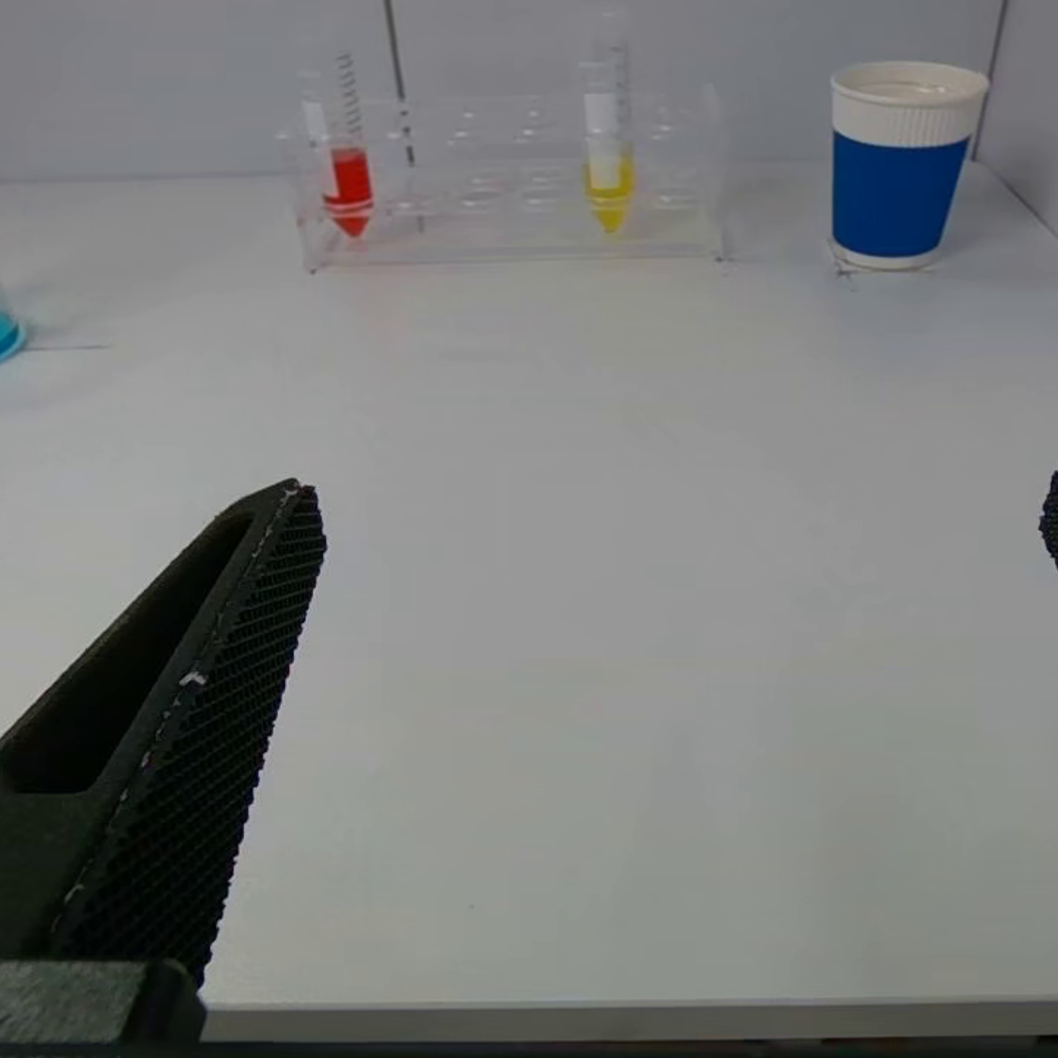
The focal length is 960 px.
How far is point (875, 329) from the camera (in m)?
0.464
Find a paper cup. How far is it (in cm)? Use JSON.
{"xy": [905, 105], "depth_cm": 45.6}
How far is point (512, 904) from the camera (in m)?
0.230
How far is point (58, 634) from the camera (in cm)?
30.9
